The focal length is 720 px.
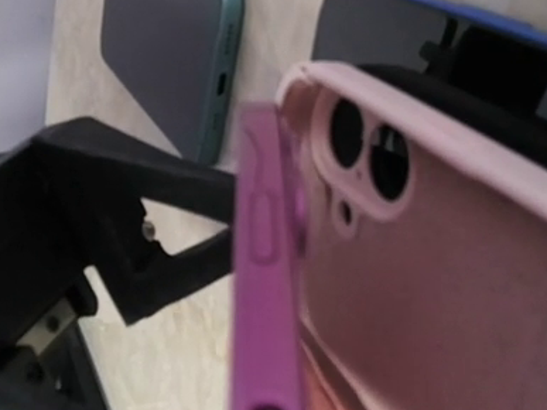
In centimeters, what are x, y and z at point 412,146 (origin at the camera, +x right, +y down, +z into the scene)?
(2.6, -1.1, 13.3)

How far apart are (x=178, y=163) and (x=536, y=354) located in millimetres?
113

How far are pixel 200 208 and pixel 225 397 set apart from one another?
0.10 metres

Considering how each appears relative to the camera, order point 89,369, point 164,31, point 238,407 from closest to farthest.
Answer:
point 238,407 → point 164,31 → point 89,369

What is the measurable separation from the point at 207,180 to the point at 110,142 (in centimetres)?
3.7

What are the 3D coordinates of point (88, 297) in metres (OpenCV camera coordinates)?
(-0.063, 0.032, 0.239)

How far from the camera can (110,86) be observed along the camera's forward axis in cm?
38.8

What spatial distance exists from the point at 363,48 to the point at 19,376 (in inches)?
5.10

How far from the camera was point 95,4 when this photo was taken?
1.379ft

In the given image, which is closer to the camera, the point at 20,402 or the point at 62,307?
the point at 20,402

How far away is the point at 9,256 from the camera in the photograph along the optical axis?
0.676 feet

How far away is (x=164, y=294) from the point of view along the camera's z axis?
8.70 inches

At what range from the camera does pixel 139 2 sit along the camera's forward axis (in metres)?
0.31

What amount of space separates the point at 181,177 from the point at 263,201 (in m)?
0.09

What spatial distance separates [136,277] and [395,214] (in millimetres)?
106

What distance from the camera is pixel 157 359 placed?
1.091 ft

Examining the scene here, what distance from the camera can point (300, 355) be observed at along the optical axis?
2.82 inches

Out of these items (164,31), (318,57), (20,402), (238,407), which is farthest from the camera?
(164,31)

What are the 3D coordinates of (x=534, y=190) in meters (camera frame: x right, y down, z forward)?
(0.038, -0.002, 0.101)

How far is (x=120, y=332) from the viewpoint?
15.22 inches

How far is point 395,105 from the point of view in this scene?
13.0 centimetres

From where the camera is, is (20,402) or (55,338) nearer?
(20,402)
